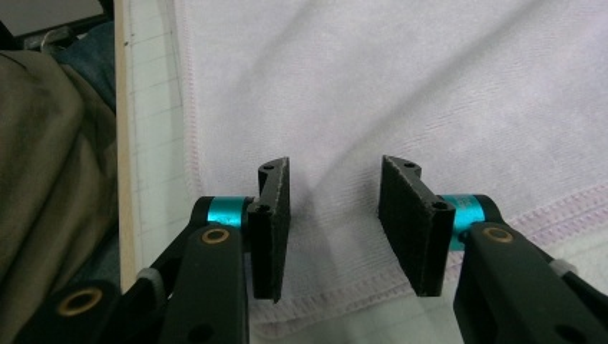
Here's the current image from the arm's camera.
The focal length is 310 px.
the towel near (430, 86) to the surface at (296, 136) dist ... 63 millimetres
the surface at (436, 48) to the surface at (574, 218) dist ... 90 millimetres
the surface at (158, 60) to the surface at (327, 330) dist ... 153 millimetres
